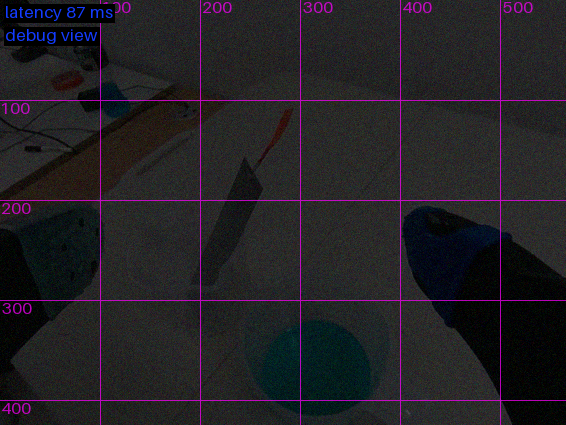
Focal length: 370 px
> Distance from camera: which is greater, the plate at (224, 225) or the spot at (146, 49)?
the spot at (146, 49)
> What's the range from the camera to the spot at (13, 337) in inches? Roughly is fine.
3 in
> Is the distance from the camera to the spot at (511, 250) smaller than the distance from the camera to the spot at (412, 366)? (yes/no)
yes
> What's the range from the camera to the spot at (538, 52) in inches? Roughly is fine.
21 in
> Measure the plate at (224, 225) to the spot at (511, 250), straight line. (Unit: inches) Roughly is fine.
9 in
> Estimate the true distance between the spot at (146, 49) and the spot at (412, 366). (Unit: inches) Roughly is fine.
44 in
